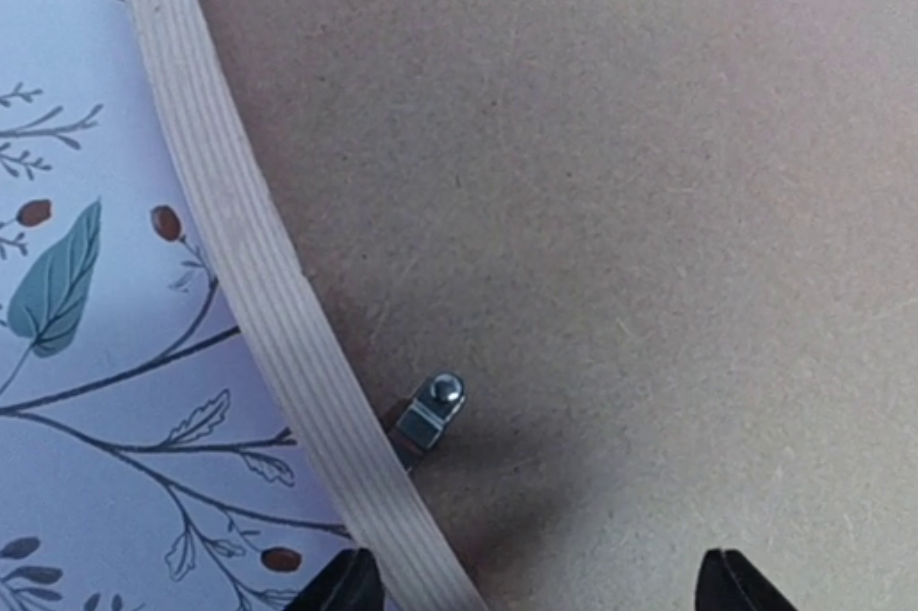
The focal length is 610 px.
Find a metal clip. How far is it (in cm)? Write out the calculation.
Position in the image: (423, 424)
Edges: (399, 457), (455, 376)
Span in pixels = √((455 - 399)² + (457 - 376)²) = 98 px
Physical span ≈ 2.0 cm
Distance from the camera = focal length × physical span / span in pixels = 610 × 2.0 / 98 = 12.4 cm
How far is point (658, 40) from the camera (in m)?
0.152
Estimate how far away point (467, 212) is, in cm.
12.8
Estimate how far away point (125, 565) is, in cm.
9.3
